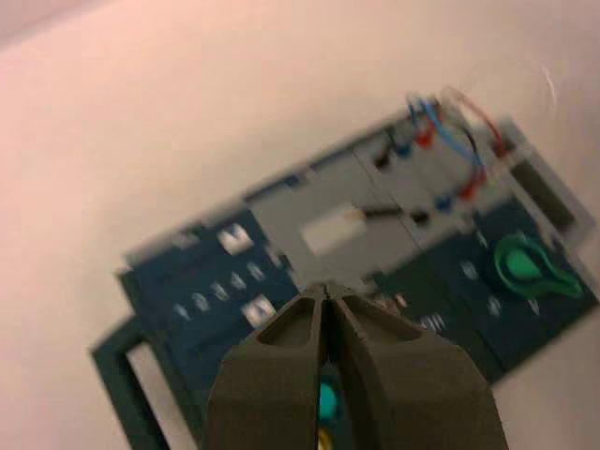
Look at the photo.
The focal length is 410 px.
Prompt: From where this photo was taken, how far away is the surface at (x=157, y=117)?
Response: About 442 millimetres.

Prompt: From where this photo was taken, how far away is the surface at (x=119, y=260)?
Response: About 386 millimetres.

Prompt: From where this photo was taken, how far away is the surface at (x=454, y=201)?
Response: About 336 millimetres.

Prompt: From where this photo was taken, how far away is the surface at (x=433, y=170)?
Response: About 345 millimetres.

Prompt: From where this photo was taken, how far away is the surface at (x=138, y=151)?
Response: About 426 millimetres.

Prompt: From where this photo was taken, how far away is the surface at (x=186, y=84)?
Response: About 458 millimetres.

